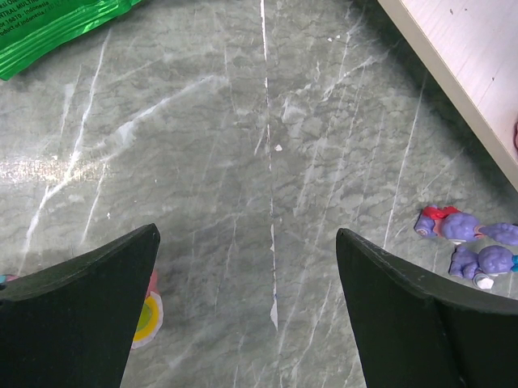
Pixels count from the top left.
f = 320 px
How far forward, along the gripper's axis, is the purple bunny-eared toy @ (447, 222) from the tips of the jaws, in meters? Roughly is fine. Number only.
0.09
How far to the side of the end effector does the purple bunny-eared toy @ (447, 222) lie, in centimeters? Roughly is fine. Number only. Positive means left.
-19
